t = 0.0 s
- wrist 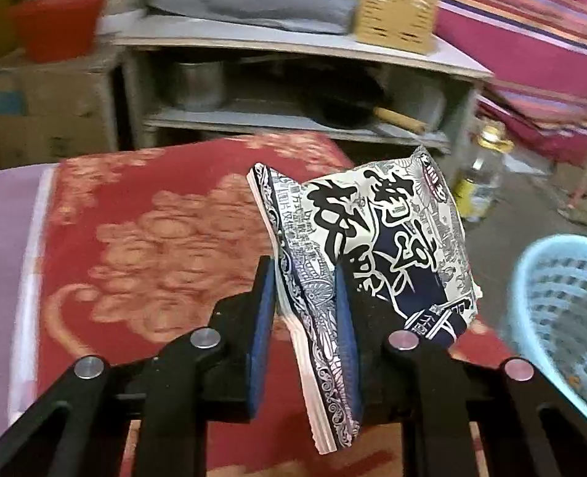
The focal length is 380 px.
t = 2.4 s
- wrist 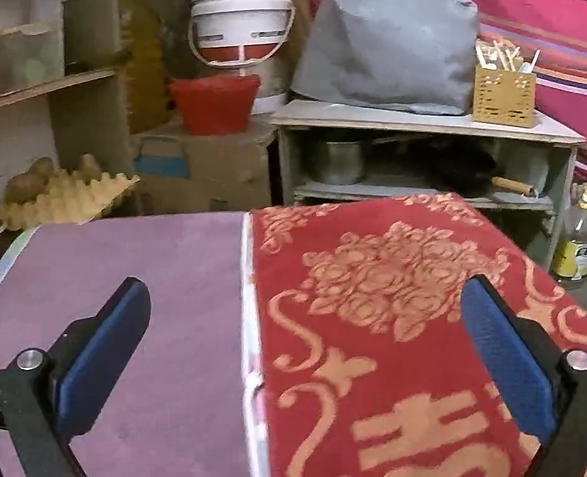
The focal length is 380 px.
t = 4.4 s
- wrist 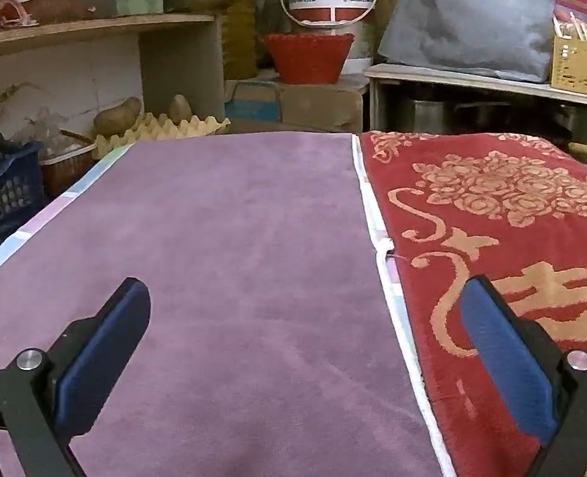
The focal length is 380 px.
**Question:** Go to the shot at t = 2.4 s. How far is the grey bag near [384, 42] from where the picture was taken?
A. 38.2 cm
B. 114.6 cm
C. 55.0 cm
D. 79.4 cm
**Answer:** D.

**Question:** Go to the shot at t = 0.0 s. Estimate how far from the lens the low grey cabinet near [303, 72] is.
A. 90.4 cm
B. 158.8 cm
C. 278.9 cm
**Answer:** A.

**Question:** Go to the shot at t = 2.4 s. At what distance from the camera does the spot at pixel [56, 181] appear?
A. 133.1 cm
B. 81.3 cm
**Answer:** B.

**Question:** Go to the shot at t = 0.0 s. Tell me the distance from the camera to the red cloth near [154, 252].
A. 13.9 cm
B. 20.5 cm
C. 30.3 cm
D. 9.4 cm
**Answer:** C.

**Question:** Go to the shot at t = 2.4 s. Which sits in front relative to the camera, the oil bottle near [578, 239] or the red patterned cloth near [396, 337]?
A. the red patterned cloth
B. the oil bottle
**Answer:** A.

